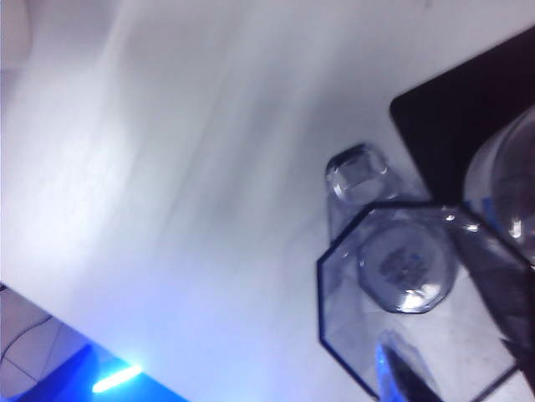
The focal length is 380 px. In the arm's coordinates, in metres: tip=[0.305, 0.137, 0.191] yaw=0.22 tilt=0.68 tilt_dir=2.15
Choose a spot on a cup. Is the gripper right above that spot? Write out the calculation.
Cup: at (418, 286)
Spot straight below the gripper: (329, 275)
Gap right in the image ≈ 0.054 m
Gap up in the image ≈ -0.004 m
Image right, in the arm's axes = (cos(yaw), sin(yaw)) = (cos(0.22), sin(0.22)) = (0.976, 0.218)
Image up, in the arm's axes = (-sin(yaw), cos(yaw)) = (-0.218, 0.976)
Move = gap right × image right + gap up × image up = 0.054 × (0.976, 0.218) + (-0.004) × (-0.218, 0.976) = (0.054, 0.008) m
Target = tip + move = (0.305, 0.137) + (0.054, 0.008) = (0.359, 0.145) m
Length of the move = √(0.054² + 0.008²) = 0.055 m
Lined up (within 0.02 m)? 0.055 ≥ 0.02, so no
